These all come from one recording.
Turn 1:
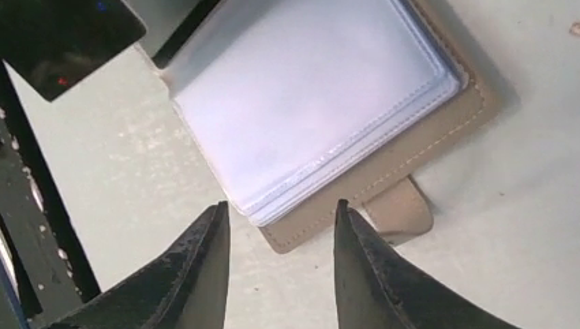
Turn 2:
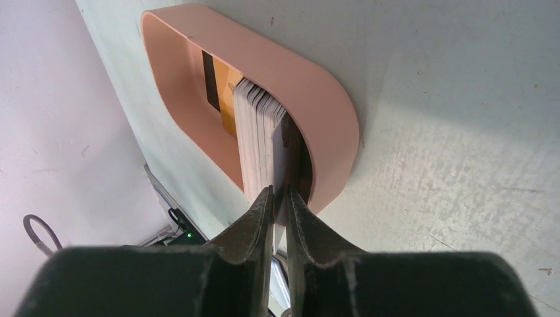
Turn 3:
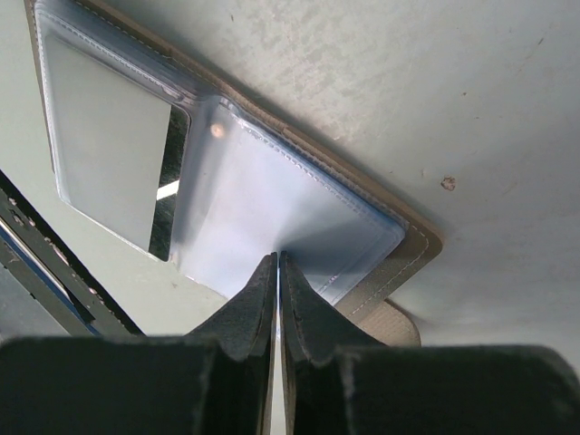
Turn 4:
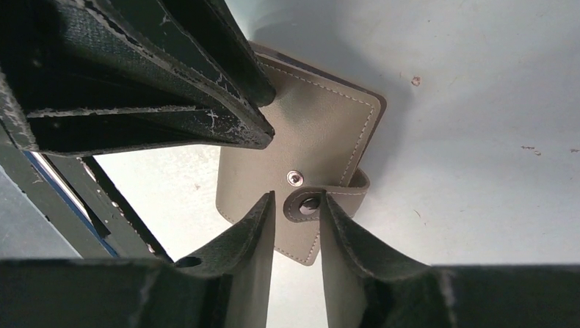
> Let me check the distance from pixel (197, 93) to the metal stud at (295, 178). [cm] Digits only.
7.4
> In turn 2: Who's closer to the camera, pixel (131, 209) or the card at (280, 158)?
card at (280, 158)
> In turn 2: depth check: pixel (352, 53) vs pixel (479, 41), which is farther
pixel (352, 53)
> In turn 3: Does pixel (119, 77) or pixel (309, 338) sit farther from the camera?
pixel (119, 77)
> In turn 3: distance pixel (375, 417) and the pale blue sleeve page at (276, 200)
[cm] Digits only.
10.4
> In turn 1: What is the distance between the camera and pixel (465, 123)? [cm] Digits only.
18.2
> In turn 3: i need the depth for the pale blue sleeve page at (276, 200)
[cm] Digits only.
13.1
